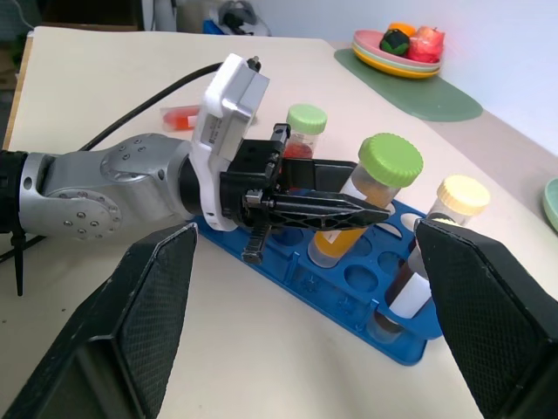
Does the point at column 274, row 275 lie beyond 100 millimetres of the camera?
yes
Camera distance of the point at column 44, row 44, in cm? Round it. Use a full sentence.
Along the camera's viewing axis, the point at column 44, row 44 is 55 centimetres out.
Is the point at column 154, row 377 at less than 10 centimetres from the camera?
yes
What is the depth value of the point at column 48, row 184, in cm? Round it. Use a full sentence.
The estimated depth of the point at column 48, row 184 from the camera is 23 centimetres.
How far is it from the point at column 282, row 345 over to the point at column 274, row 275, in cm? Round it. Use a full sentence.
The real-world distance between the point at column 282, row 345 and the point at column 274, row 275 is approximately 6 centimetres.
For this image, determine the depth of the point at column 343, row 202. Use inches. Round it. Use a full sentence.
Along the camera's viewing axis, the point at column 343, row 202 is 8 inches out.
